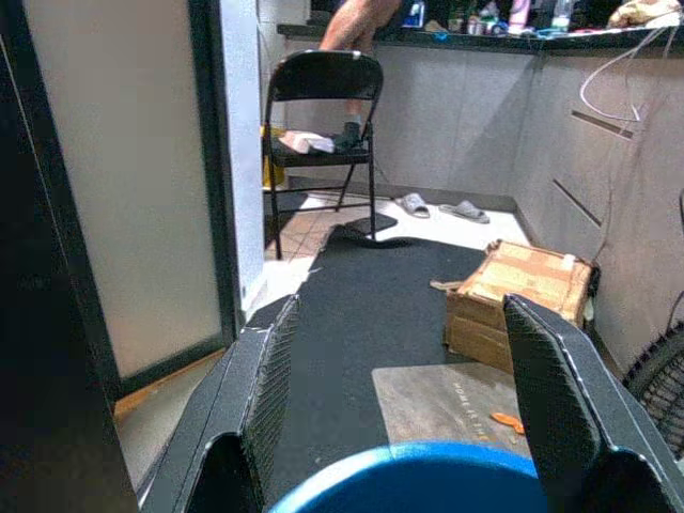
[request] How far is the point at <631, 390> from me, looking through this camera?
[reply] 387 millimeters, roughly.
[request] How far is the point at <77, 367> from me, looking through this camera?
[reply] 280 millimeters, roughly.
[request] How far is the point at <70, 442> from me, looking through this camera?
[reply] 283 millimeters, roughly.
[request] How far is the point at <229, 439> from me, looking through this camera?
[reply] 68 millimeters, roughly.
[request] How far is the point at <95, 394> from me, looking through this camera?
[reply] 301 millimeters, roughly.
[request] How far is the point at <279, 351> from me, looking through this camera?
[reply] 89 millimeters, roughly.
